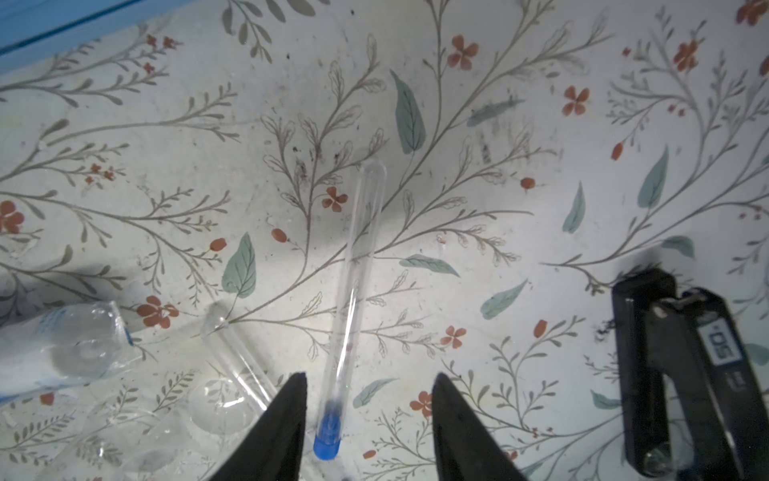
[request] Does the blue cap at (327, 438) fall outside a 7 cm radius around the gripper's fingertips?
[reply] yes
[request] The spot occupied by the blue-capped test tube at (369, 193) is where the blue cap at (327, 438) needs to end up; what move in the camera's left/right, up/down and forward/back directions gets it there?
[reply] 2.5 cm to the right; 13.0 cm up; 1.9 cm back
